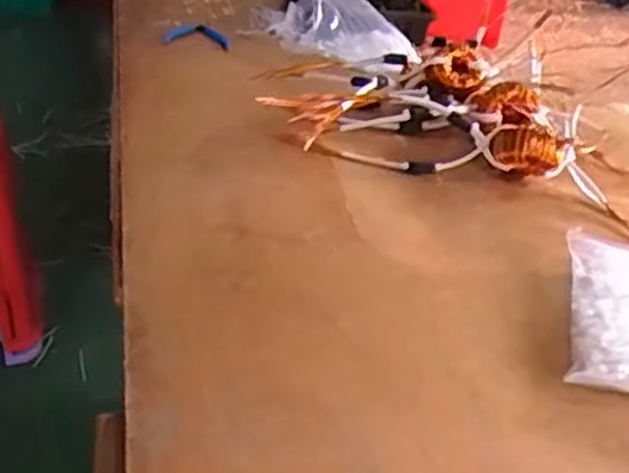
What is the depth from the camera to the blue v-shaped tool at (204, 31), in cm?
134.1
